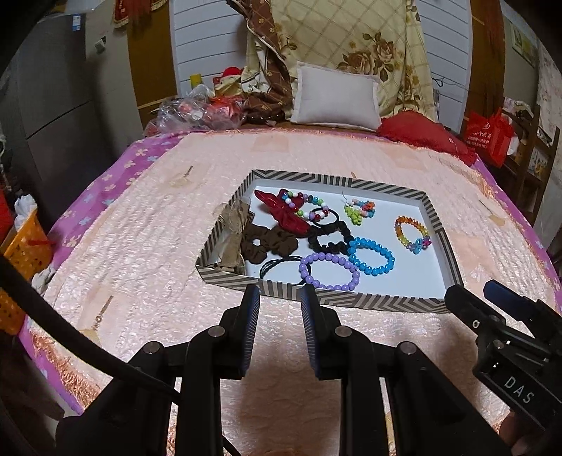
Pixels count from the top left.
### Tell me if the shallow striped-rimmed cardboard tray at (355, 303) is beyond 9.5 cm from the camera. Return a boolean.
true

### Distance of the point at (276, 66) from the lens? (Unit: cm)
Close to 76.1 cm.

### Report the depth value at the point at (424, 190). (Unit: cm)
Approximately 40.2 cm.

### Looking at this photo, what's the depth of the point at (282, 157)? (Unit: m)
0.506 m.

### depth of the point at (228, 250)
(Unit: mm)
249 mm from the camera.

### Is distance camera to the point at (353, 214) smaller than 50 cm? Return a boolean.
true

